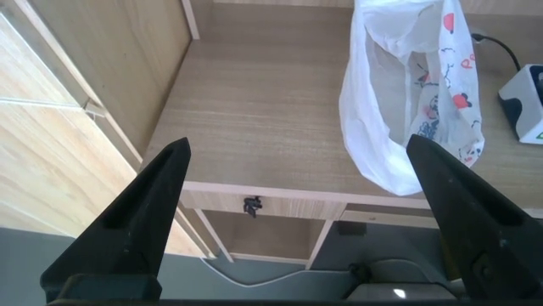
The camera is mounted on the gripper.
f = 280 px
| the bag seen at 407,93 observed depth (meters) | 0.476 |
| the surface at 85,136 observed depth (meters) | 0.376 |
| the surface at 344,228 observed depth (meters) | 1.061 |
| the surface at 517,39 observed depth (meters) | 0.563 |
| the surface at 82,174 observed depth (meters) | 0.484 |
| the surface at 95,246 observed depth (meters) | 0.075 |
